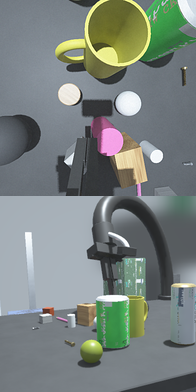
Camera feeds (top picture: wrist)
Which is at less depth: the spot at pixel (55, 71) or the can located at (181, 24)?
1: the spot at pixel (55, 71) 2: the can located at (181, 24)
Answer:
2
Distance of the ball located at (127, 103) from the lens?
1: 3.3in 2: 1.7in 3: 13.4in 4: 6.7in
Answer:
4
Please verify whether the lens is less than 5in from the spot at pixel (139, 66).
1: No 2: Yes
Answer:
1
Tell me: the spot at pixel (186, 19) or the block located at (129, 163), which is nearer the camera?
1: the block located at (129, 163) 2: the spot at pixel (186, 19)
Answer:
2
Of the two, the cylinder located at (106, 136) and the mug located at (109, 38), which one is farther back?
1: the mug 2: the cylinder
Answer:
1
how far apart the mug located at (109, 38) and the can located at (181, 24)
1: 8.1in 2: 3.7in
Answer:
2
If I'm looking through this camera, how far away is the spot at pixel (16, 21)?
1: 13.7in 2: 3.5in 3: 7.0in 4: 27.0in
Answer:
3
